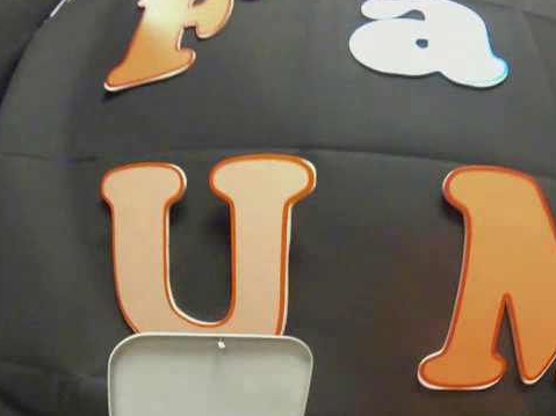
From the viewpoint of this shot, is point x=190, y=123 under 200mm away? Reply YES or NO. NO
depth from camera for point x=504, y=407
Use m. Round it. Roughly 0.38m
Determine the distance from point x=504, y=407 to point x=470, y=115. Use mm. Roughly 472mm
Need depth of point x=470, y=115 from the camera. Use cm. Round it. Roughly 46cm
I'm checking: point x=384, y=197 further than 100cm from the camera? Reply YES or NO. NO
